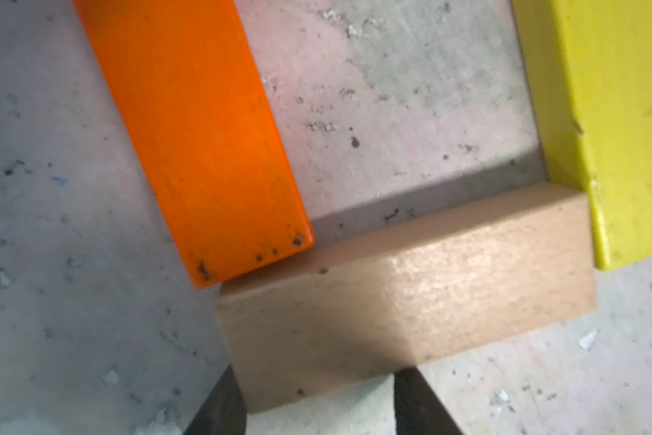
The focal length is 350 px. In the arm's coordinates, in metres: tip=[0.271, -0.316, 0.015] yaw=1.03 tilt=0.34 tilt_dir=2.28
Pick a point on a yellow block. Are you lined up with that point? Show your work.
Yellow block: at (601, 49)
Where the gripper would land: (319, 366)
Gap right in the picture ≈ 0.061 m
Gap up in the picture ≈ 0.076 m
Picture right, in the arm's axes = (cos(yaw), sin(yaw)) = (cos(1.03), sin(1.03)) = (0.515, 0.857)
Picture up, in the arm's axes = (-sin(yaw), cos(yaw)) = (-0.857, 0.515)
Move = gap right · picture right + gap up · picture up = 0.061 · (0.515, 0.857) + 0.076 · (-0.857, 0.515) = (-0.034, 0.091) m
New position = tip + move = (0.271, -0.316) + (-0.034, 0.091) = (0.237, -0.225) m
Length of the move = √((-0.034)² + 0.091²) = 0.097 m
Lined up (within 0.02 m)? 0.097 ≥ 0.02, so no
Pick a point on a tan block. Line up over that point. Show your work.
Tan block: at (406, 305)
Where the gripper would land: (319, 366)
Gap right in the picture ≈ 0.019 m
Gap up in the picture ≈ 0.023 m
Picture right, in the arm's axes = (cos(yaw), sin(yaw)) = (cos(1.03), sin(1.03)) = (0.515, 0.857)
Picture up, in the arm's axes = (-sin(yaw), cos(yaw)) = (-0.857, 0.515)
Move = gap right · picture right + gap up · picture up = 0.019 · (0.515, 0.857) + 0.023 · (-0.857, 0.515) = (-0.010, 0.028) m
New position = tip + move = (0.271, -0.316) + (-0.010, 0.028) = (0.261, -0.288) m
Length of the move = √((-0.010)² + 0.028²) = 0.030 m
Lined up already (within 0.02 m)? 0.030 ≥ 0.02, so no
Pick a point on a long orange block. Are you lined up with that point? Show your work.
Long orange block: at (166, 58)
Where the gripper would land: (319, 366)
Gap right in the picture ≈ -0.030 m
Gap up in the picture ≈ 0.074 m
Picture right, in the arm's axes = (cos(yaw), sin(yaw)) = (cos(1.03), sin(1.03)) = (0.515, 0.857)
Picture up, in the arm's axes = (-sin(yaw), cos(yaw)) = (-0.857, 0.515)
Move = gap right · picture right + gap up · picture up = -0.030 · (0.515, 0.857) + 0.074 · (-0.857, 0.515) = (-0.079, 0.012) m
New position = tip + move = (0.271, -0.316) + (-0.079, 0.012) = (0.192, -0.304) m
Length of the move = √((-0.079)² + 0.012²) = 0.080 m
Lined up (within 0.02 m)? 0.080 ≥ 0.02, so no
